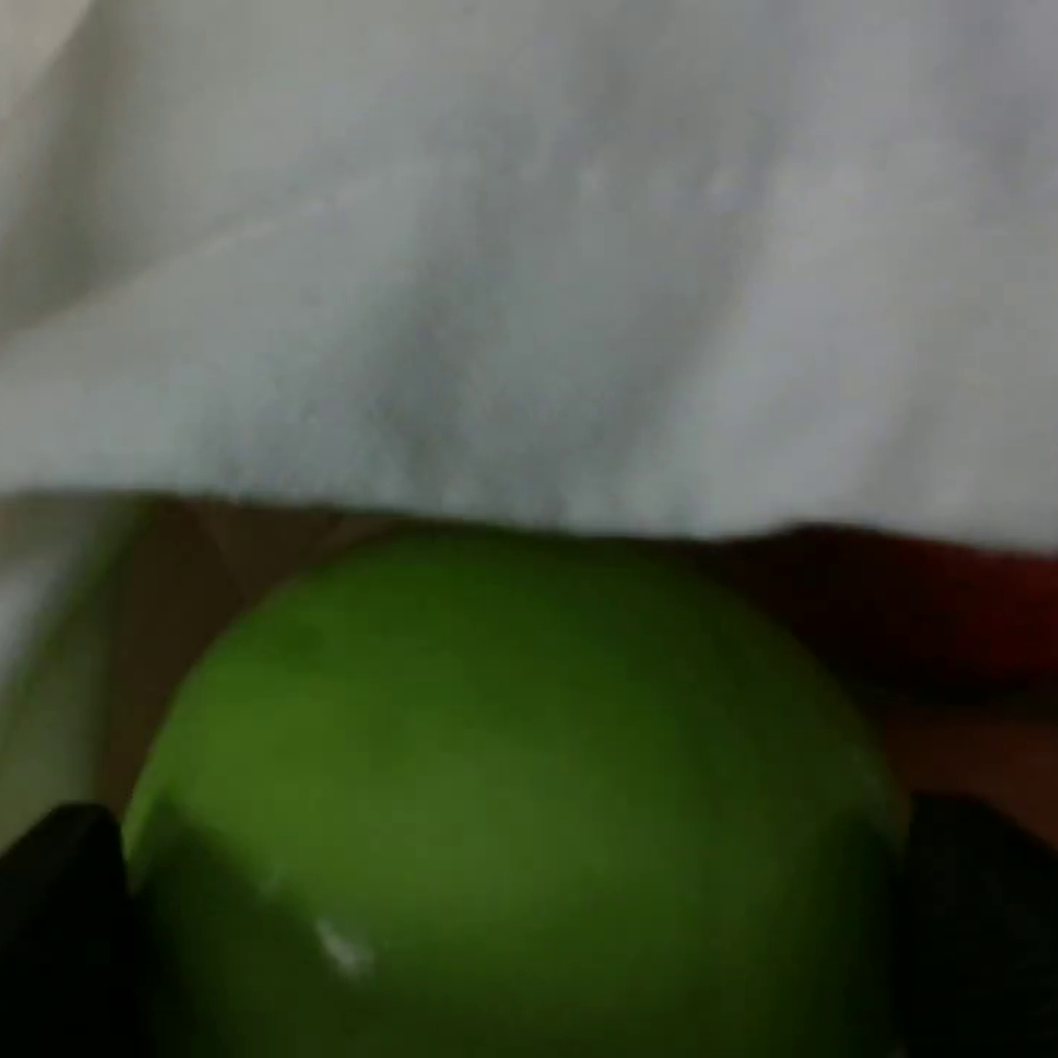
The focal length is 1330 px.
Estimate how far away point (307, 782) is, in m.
0.101
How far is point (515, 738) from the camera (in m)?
0.098
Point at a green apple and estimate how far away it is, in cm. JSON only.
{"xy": [515, 779], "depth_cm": 9.7}
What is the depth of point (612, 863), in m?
0.095
